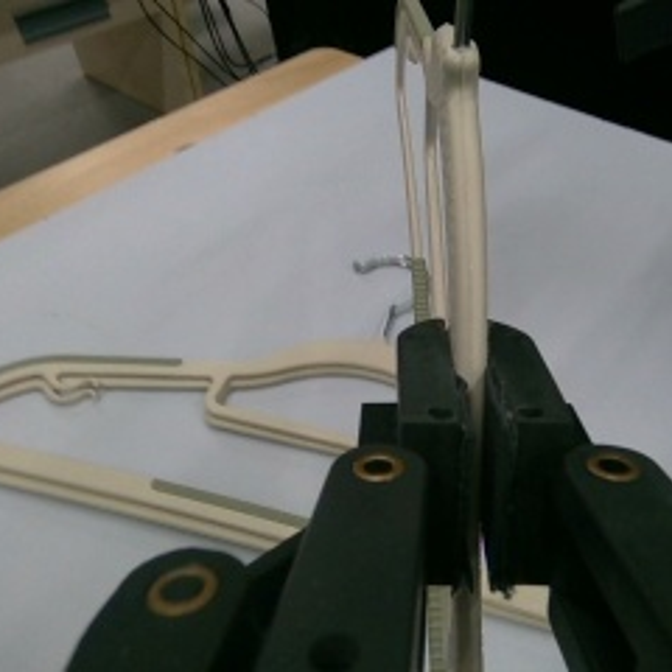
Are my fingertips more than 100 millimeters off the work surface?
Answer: yes
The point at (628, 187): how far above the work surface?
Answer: 0 millimeters
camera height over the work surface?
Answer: 263 millimeters
